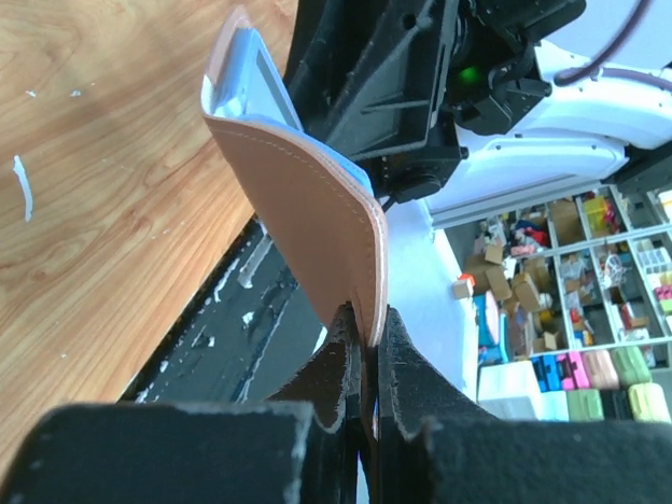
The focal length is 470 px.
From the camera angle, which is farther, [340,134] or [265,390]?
[265,390]

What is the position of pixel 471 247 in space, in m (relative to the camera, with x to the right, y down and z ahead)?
(1.461, -0.051, 4.923)

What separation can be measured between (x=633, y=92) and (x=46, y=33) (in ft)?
1.45

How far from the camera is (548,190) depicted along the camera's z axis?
0.75 meters

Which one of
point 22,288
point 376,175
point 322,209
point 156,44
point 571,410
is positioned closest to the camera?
point 322,209

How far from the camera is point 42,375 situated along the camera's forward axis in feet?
0.76

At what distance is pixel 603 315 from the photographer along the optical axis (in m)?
4.37

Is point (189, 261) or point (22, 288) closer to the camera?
point (22, 288)

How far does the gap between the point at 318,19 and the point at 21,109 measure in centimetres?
16.0

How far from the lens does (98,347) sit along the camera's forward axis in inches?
10.16

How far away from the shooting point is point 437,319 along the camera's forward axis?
30.20 inches

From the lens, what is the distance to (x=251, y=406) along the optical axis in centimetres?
3.5

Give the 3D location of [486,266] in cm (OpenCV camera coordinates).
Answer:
(145.6, 14.2, 439.9)

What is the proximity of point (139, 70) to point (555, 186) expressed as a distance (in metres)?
0.65

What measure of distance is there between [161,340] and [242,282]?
0.294ft

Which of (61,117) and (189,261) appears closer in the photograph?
(61,117)

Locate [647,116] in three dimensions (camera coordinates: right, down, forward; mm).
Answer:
(285, -124, 401)

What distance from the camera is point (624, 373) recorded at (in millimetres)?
3780

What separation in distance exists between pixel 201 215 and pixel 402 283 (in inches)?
14.81

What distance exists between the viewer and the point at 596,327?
4.34m

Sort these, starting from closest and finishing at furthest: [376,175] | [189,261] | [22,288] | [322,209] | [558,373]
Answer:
1. [322,209]
2. [22,288]
3. [189,261]
4. [376,175]
5. [558,373]

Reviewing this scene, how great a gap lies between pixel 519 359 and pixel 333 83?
176.46 inches

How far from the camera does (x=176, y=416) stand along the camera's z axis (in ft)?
0.11
